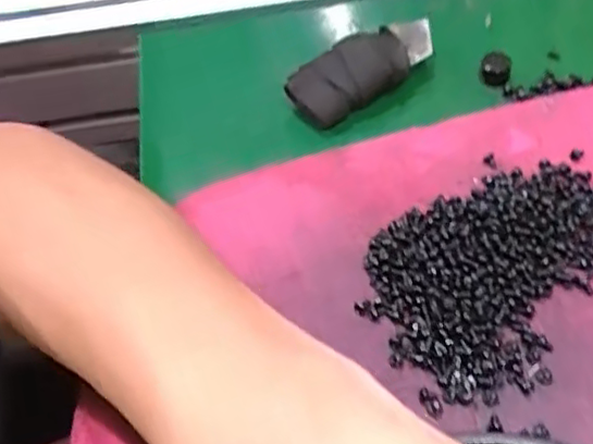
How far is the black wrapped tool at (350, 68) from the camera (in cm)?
31.7
